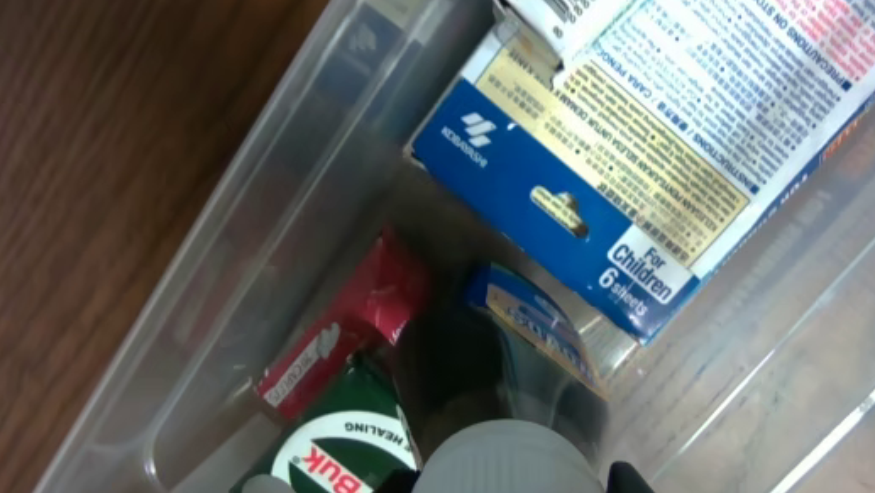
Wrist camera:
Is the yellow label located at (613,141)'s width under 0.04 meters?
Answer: Yes
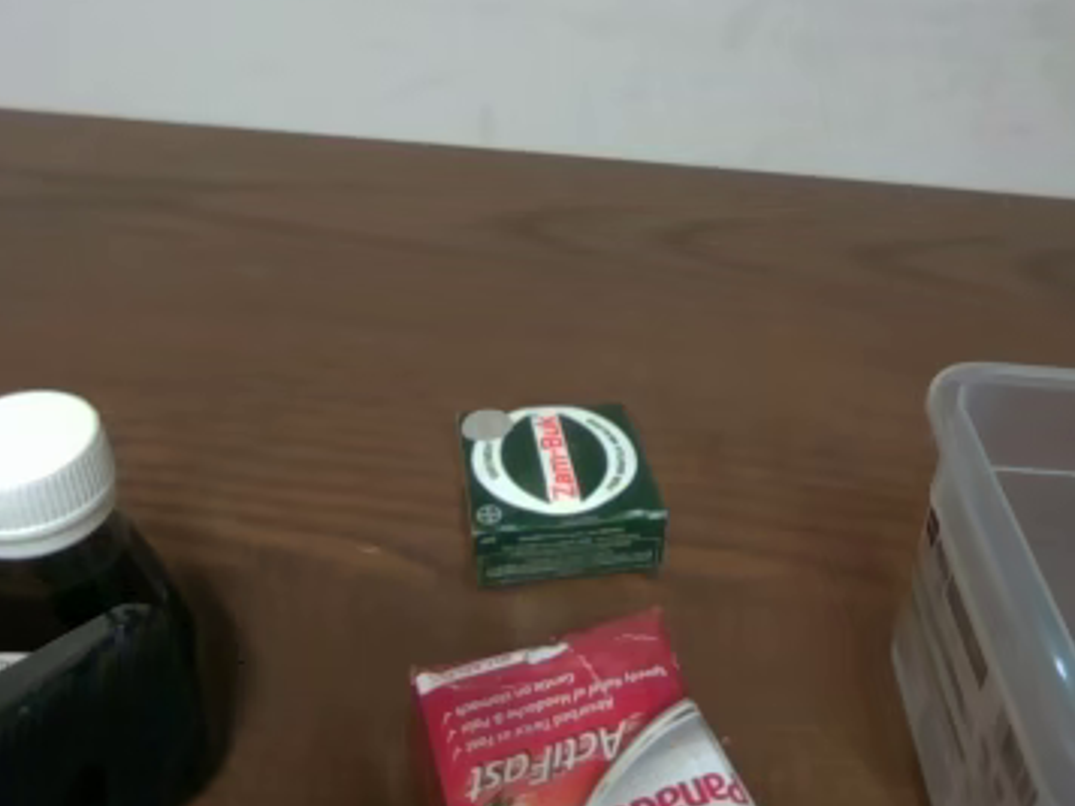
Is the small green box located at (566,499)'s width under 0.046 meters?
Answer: No
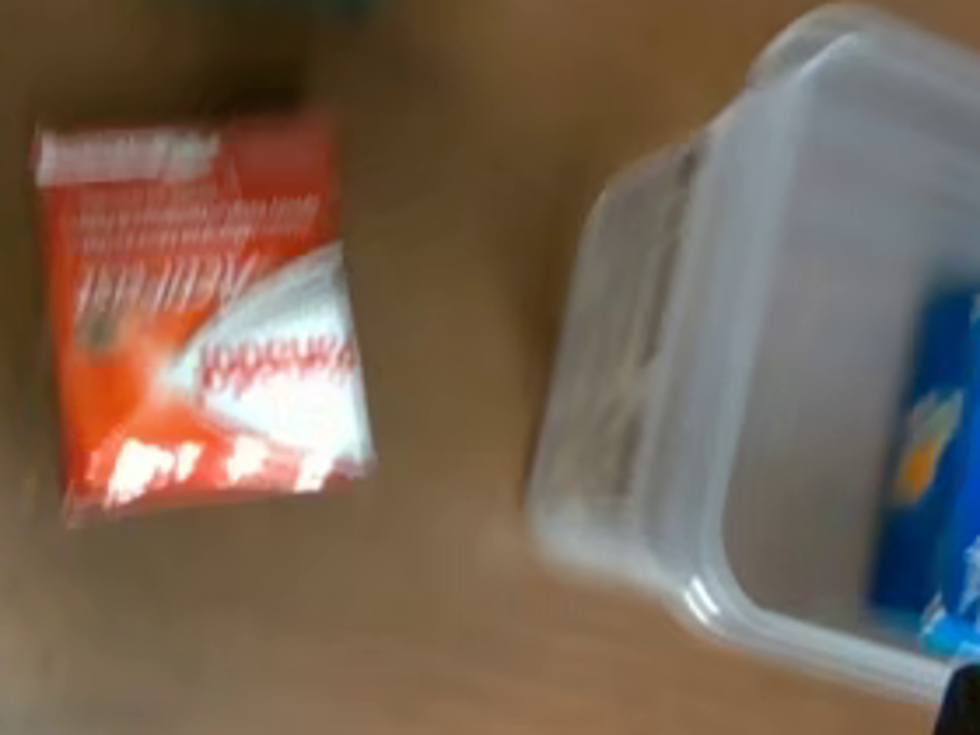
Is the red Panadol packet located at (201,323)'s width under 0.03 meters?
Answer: No
